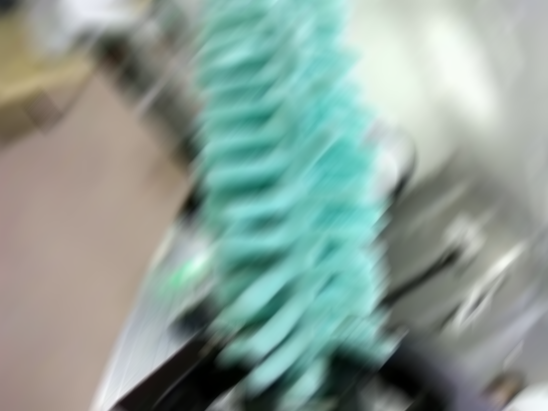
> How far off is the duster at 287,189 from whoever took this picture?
approximately 10.5 cm
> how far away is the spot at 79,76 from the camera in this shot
approximately 45.1 cm
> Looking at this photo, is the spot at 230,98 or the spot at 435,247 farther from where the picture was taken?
the spot at 435,247
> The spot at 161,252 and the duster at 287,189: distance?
approximately 86.9 cm
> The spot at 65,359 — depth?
approximately 33.8 cm
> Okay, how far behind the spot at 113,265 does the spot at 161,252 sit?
approximately 36.2 cm
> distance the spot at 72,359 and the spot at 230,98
approximately 44.9 cm
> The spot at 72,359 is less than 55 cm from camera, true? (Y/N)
Y
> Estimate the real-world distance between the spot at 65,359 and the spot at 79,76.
approximately 47.6 cm
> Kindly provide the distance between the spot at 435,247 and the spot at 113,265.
approximately 294.2 cm
